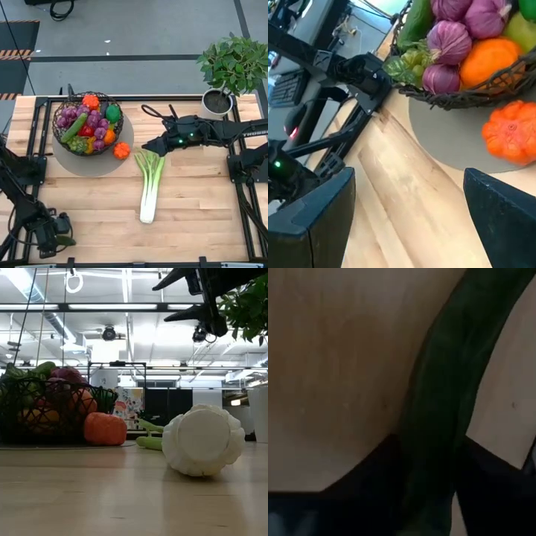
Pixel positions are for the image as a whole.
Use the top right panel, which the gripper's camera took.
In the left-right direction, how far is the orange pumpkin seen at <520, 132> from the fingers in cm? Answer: right: 13.5
